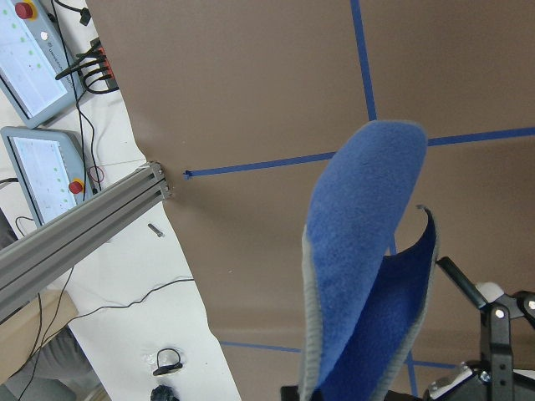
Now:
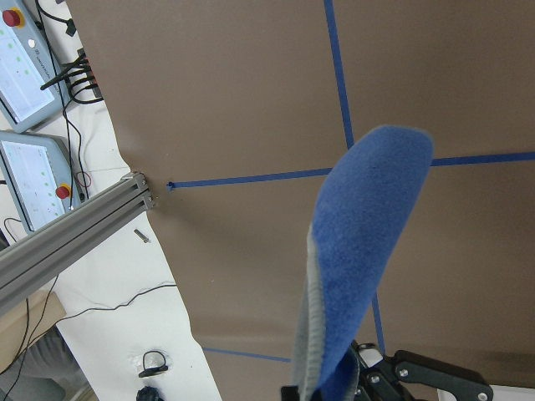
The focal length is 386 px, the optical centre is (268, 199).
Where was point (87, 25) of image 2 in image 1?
[102, 12]
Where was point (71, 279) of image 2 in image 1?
[83, 277]
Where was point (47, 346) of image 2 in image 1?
[59, 346]
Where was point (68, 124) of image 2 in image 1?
[82, 117]
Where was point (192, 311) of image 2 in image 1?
[209, 304]
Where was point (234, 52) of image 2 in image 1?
[253, 32]
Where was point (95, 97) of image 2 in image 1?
[108, 88]
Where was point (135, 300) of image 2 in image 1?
[149, 296]
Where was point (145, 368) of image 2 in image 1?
[159, 366]
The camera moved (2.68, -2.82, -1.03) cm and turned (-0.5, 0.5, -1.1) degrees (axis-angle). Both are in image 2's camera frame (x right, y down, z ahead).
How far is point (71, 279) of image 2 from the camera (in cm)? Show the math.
Same point in image 1: (83, 277)
Lens distortion: small
With the camera's turn undone = (83, 277) rotated by (0.5, -0.5, 1.1) degrees = (78, 270)
Shift in y = 270 - 279 = -9 px, too small to triangulate
Depth by eye ~ 113.2 cm
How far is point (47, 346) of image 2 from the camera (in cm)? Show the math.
Same point in image 1: (59, 346)
Lens distortion: small
With the camera's turn undone = (59, 346) rotated by (0.5, -0.5, 1.1) degrees = (53, 339)
Shift in y = 339 - 346 = -7 px, too small to triangulate
Depth by eye ~ 134.6 cm
